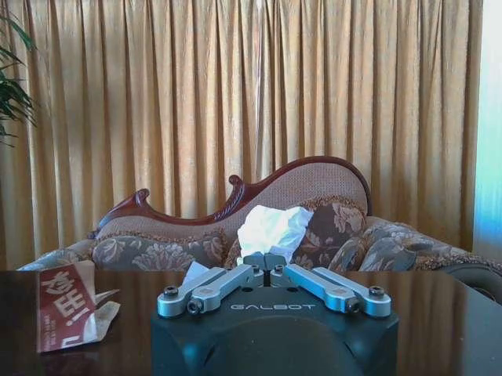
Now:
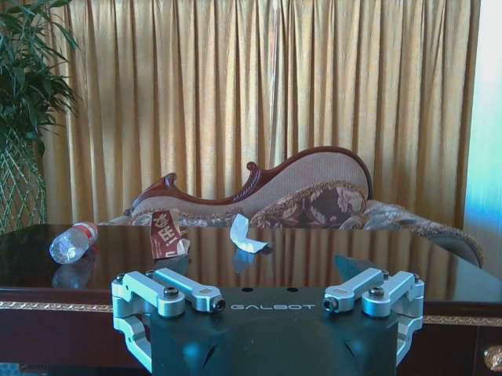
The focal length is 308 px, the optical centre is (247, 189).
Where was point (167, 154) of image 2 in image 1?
[142, 167]
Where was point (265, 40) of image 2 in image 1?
[249, 41]
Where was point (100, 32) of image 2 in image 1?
[65, 32]
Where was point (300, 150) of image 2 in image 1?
[289, 160]
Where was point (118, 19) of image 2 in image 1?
[85, 18]
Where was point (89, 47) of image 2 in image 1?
[52, 49]
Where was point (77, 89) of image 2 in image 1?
[39, 95]
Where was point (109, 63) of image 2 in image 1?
[75, 67]
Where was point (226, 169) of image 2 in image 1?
[208, 183]
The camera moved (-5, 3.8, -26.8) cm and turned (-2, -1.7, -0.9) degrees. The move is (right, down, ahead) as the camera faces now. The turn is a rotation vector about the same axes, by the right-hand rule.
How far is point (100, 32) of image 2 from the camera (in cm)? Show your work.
Match in image 1: (65, 32)
Lens distortion: small
Without the rotation = (65, 32) rotated by (2, 1.7, 0.9) degrees = (76, 18)
Disparity in x = 76 - 100 = -24 px
Pixels from centre = 76 - 247 = -171 px
Depth = (focal length · move right - pixels from centre · move ahead) / disparity = (308 · (-5) - (-171) · (-26.8)) / (-24) = (-1540 - 4582.8) / (-24) = -6122.8 / (-24) = 255.1 cm
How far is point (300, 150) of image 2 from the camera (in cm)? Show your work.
Match in image 1: (289, 160)
Lens distortion: small
Without the rotation = (289, 160) rotated by (2, 1.7, 0.9) degrees = (299, 150)
Disparity in x = 299 - 300 = -1 px, too small to triangulate
Estimated depth ≈ 262.9 cm
